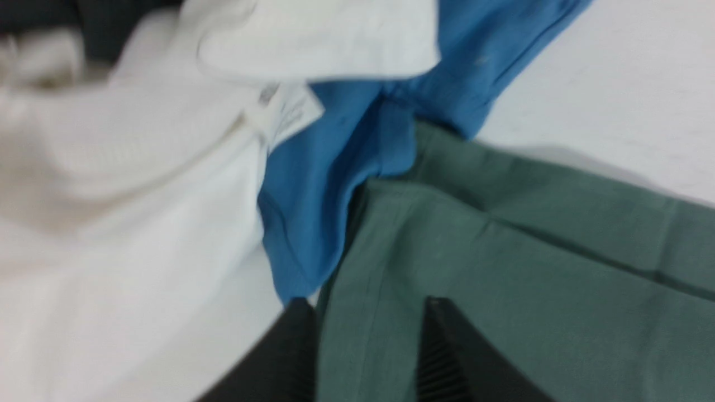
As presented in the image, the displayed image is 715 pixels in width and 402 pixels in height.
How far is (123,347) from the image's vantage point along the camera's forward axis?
0.658ft

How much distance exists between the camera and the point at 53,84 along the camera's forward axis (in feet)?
0.523

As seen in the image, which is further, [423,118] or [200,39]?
[423,118]

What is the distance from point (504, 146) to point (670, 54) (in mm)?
83

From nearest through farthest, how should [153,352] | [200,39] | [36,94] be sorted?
[200,39], [36,94], [153,352]

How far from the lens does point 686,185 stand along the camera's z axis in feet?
0.734

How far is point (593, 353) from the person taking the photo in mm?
224

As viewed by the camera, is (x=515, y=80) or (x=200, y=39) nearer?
(x=200, y=39)

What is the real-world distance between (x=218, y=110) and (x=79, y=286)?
0.092m

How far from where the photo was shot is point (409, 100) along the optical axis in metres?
0.210

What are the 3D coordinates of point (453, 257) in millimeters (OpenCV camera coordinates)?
(41, 22, 221)

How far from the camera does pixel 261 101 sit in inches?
6.08

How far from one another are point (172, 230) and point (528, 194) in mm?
146

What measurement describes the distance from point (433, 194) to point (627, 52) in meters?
0.105

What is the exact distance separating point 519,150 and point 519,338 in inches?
3.26

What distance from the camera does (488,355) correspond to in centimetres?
8.8

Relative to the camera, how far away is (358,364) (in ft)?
0.727

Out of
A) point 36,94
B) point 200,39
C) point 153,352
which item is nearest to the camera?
point 200,39

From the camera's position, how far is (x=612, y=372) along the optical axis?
22.5cm

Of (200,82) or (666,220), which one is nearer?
(200,82)

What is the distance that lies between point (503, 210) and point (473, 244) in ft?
0.064

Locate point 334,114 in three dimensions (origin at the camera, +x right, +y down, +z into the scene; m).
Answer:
(-0.009, -0.034, 0.183)

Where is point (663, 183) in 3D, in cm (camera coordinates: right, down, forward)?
(13.4, -1.0, 22.3)
